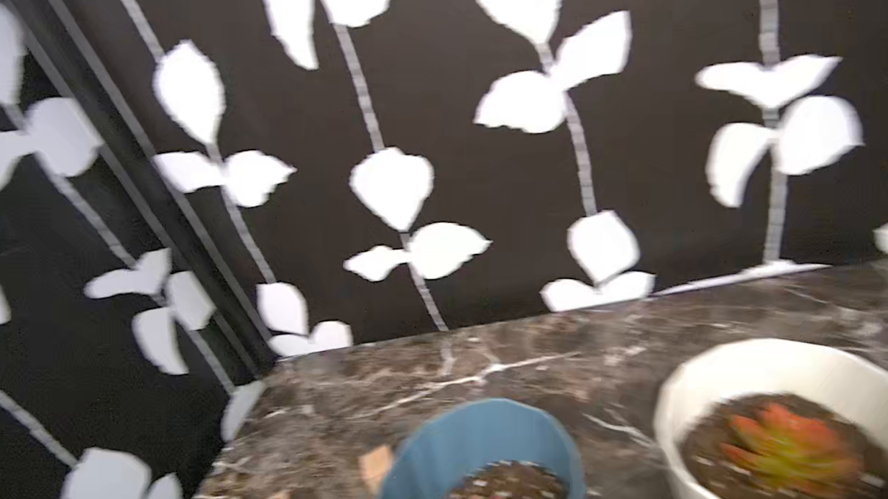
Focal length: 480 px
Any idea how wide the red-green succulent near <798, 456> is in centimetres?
approximately 4.7 centimeters

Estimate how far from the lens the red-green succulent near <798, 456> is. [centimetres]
approximately 28.7 centimeters

